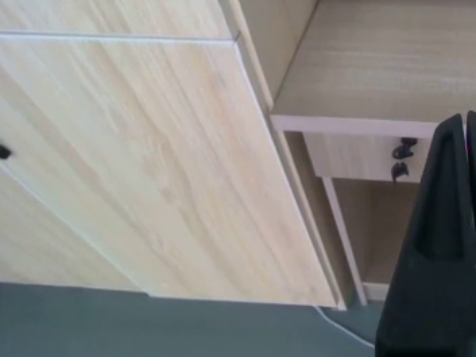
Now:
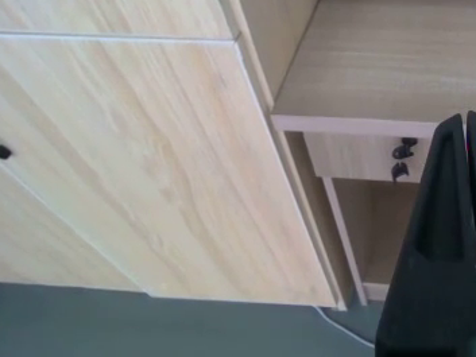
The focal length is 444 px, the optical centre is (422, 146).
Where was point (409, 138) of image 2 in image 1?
[409, 138]
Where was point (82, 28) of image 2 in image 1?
[82, 29]
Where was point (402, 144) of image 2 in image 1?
[402, 144]
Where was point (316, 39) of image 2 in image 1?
[315, 39]
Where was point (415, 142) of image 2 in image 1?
[415, 142]
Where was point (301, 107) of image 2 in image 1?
[301, 107]
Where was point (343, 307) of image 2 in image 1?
[343, 307]
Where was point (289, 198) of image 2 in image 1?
[289, 198]
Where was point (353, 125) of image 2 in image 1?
[353, 126]
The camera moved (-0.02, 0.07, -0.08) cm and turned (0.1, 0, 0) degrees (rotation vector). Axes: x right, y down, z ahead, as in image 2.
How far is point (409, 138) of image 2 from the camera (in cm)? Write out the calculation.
In image 1: (409, 138)
Lens distortion: small
Corrected for the turn = (409, 138) rotated by (-0.1, 0, 0) degrees = (409, 139)
Disparity in y = 139 - 138 = 1 px, too small to triangulate
Depth ≈ 58.7 cm
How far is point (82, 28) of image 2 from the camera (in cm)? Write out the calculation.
In image 1: (82, 29)
Lens distortion: too large to triangulate
Depth ≈ 47.5 cm
